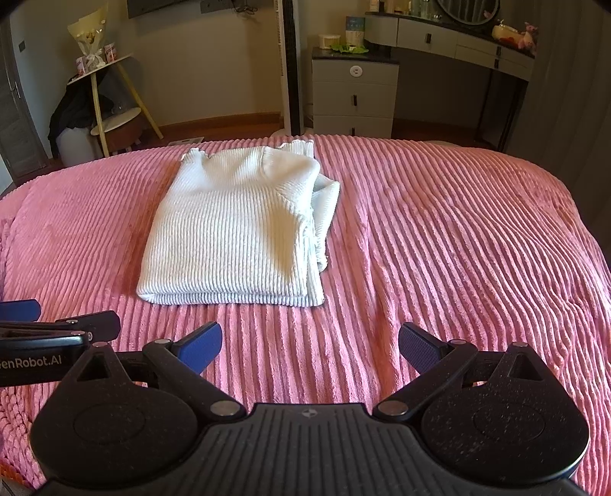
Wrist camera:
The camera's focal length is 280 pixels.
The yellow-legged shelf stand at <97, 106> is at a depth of 44 inches.
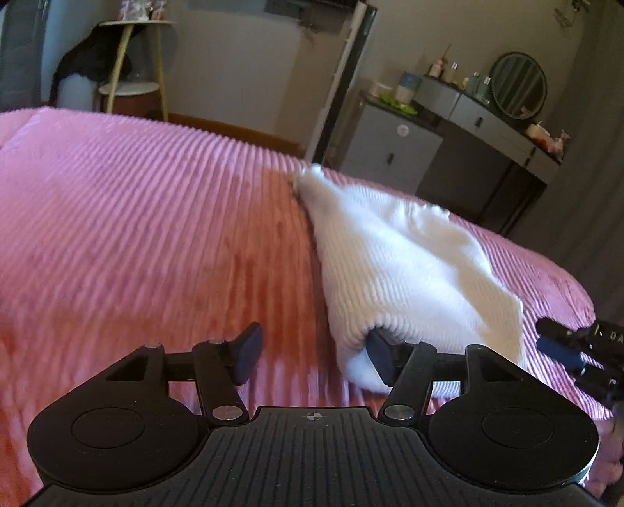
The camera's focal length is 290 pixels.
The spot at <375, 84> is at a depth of 49 inches.
